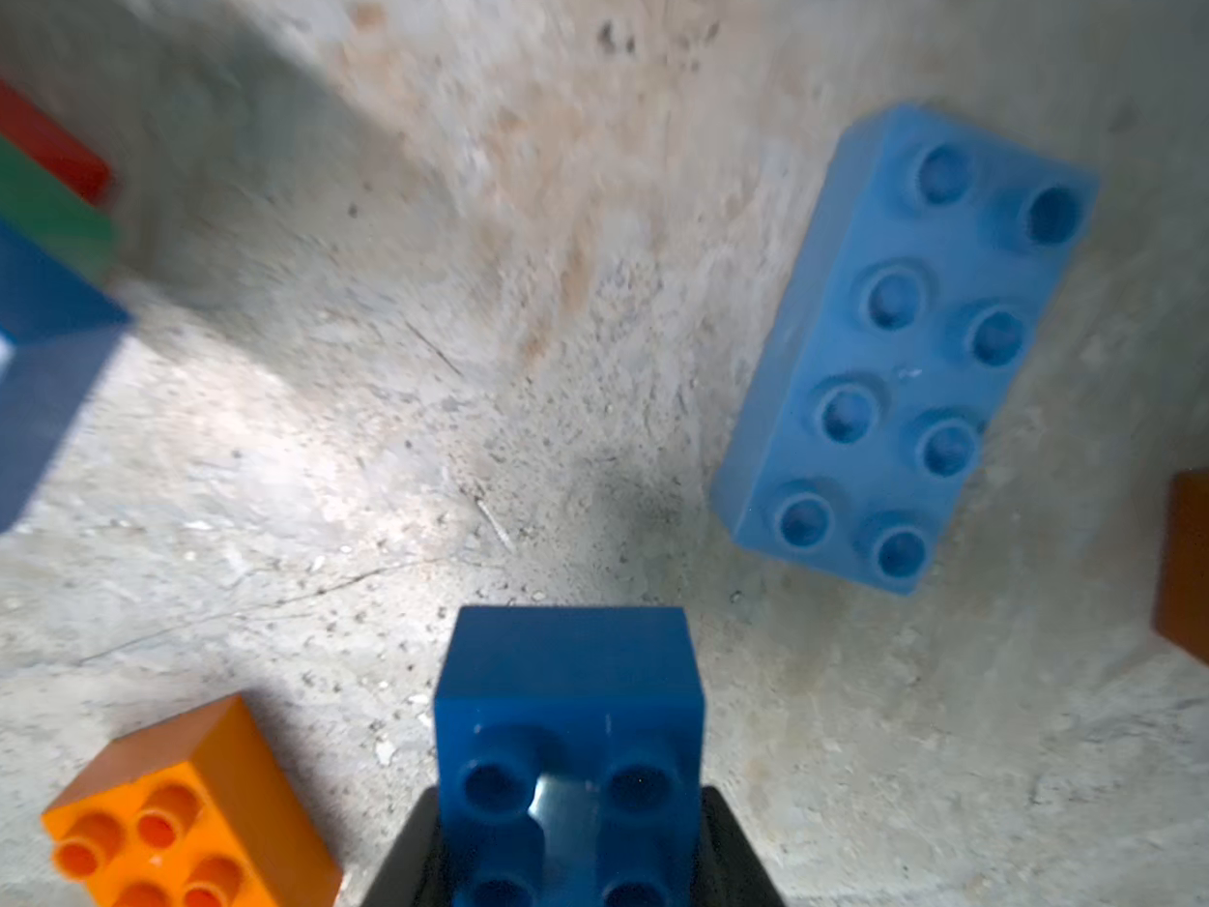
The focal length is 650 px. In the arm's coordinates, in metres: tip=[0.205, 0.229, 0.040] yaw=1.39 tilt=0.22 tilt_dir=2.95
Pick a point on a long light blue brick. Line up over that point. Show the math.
Long light blue brick: at (901, 352)
Going straight down, the gripper lands at: (558, 824)
Error right in the image ≈ 0.051 m
Error up in the image ≈ 0.062 m
Image right, in the arm's axes = (cos(yaw), sin(yaw)) = (cos(1.39), sin(1.39)) = (0.180, 0.984)
Image up, in the arm's axes = (-sin(yaw), cos(yaw)) = (-0.984, 0.180)
Move = error right × image right + error up × image up = 0.051 × (0.180, 0.984) + 0.062 × (-0.984, 0.180) = (-0.052, 0.061) m
Goal = tip + move = (0.205, 0.229) + (-0.052, 0.061) = (0.153, 0.290) m
Length of the move = √((-0.052)² + 0.061²) = 0.080 m
Lined up to begin with (within 0.02 m)? 0.080 ≥ 0.02, so no
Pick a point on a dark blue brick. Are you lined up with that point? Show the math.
Dark blue brick: at (570, 683)
Going straight down, the gripper lands at: (558, 824)
Error right in the image ≈ 0.001 m
Error up in the image ≈ 0.029 m
Image right, in the arm's axes = (cos(yaw), sin(yaw)) = (cos(1.39), sin(1.39)) = (0.180, 0.984)
Image up, in the arm's axes = (-sin(yaw), cos(yaw)) = (-0.984, 0.180)
Move = error right × image right + error up × image up = 0.001 × (0.180, 0.984) + 0.029 × (-0.984, 0.180) = (-0.028, 0.006) m
Goal = tip + move = (0.205, 0.229) + (-0.028, 0.006) = (0.177, 0.235) m
Length of the move = √((-0.028)² + 0.006²) = 0.029 m
Lined up (within 0.02 m)? 0.029 ≥ 0.02, so no
